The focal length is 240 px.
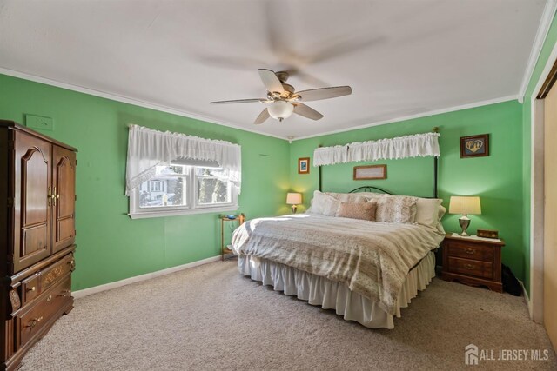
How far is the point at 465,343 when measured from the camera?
1.95 m

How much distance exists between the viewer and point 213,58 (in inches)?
88.1

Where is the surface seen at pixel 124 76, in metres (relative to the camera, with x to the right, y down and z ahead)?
(-1.66, -1.18, 2.60)

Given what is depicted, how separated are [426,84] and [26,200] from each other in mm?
3937

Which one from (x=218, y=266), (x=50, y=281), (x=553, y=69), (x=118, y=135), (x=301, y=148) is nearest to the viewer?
(x=553, y=69)

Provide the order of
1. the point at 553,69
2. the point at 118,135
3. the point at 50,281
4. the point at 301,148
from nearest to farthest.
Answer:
the point at 553,69 < the point at 50,281 < the point at 118,135 < the point at 301,148

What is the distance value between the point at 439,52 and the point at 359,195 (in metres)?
2.49

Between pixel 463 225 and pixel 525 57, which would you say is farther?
pixel 463 225

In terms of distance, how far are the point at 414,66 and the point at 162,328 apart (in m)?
3.45

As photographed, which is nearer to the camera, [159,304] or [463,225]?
[159,304]

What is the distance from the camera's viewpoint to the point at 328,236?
100.0 inches

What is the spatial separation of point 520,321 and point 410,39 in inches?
107

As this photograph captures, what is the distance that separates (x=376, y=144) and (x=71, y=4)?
4101 mm

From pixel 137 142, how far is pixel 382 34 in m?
3.12

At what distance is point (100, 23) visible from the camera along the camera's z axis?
1780mm

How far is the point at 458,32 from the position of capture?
1.87m

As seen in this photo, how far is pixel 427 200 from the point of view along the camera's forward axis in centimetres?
345

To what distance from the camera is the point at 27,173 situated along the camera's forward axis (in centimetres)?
182

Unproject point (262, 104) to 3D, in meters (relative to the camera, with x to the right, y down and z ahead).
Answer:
(-0.23, -1.17, 3.50)

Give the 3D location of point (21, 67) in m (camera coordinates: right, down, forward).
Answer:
(-2.54, -1.17, 2.39)

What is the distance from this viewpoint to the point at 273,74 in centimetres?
195

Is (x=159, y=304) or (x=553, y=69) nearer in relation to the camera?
(x=553, y=69)

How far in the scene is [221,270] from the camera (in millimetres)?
3738
